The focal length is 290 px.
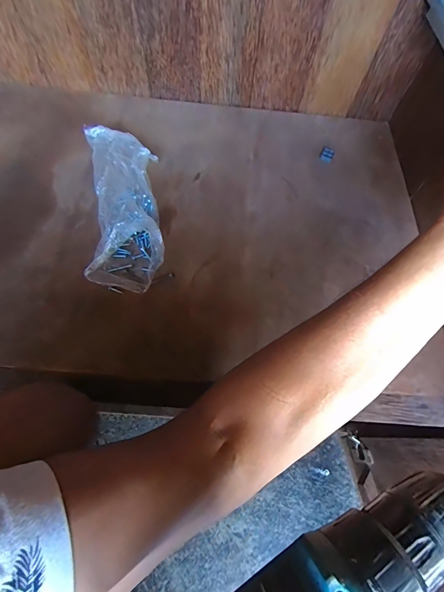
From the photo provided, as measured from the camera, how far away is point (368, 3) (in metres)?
0.397

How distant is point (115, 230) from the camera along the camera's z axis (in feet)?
1.131

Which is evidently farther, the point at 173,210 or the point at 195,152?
the point at 195,152

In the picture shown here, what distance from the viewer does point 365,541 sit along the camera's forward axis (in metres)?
0.135

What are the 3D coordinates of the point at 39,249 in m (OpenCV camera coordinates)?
(-0.239, -0.061, 0.385)

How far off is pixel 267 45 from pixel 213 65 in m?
0.089

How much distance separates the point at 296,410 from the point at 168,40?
544 mm

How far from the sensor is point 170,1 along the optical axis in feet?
1.342

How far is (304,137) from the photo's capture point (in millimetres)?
502

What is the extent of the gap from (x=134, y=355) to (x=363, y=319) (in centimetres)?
24.0

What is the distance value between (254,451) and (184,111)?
54.0cm

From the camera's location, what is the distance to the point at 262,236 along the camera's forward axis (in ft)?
1.342

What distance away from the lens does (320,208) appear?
1.469 feet

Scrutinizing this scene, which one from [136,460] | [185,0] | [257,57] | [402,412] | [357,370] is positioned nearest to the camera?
[136,460]

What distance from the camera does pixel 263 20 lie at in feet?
1.379

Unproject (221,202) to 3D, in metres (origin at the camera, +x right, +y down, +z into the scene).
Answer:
(-0.001, -0.137, 0.429)

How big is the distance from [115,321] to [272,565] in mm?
274

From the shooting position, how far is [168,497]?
0.185m

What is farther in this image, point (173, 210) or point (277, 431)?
point (173, 210)

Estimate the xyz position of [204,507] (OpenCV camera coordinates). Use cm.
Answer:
(-1.2, 14.5, 20.2)

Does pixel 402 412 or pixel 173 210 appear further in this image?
pixel 173 210

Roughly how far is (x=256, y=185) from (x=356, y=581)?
43.4 cm

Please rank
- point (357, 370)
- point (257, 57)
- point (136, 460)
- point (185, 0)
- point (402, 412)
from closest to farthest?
point (136, 460)
point (357, 370)
point (402, 412)
point (185, 0)
point (257, 57)
